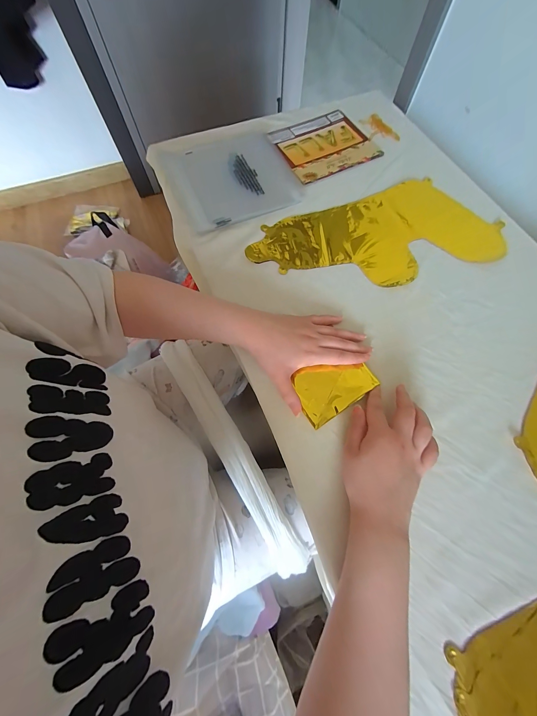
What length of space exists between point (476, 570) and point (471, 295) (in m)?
0.375

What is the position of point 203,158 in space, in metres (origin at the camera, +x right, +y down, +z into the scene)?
(-0.127, -0.398, 0.527)

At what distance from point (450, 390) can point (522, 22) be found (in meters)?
0.903

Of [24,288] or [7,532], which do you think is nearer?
[7,532]

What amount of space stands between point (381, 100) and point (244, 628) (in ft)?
3.857

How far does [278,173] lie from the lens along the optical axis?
1.674 feet

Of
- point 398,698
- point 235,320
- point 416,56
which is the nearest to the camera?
point 398,698

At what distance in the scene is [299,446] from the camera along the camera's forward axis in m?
0.359

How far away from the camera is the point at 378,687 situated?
0.218 metres

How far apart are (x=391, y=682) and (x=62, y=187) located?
7.145ft

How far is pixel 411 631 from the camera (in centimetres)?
28.3

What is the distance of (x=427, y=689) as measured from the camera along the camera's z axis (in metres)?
0.268

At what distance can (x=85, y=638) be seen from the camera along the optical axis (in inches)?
6.77

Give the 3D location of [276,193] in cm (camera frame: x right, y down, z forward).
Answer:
(1.6, -30.7, 49.0)

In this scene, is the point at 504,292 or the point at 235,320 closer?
the point at 235,320

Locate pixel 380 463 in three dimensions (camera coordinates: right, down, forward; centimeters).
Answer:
(11.8, 10.9, 28.5)

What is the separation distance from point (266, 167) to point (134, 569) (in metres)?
0.624

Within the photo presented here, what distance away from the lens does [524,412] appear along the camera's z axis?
0.354 metres

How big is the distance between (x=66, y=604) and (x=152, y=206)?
1.870 meters

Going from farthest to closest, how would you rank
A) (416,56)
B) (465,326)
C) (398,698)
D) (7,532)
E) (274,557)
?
(416,56) → (274,557) → (465,326) → (398,698) → (7,532)

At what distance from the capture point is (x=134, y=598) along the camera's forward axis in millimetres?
204

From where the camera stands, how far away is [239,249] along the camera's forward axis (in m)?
0.451

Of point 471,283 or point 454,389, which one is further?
point 471,283
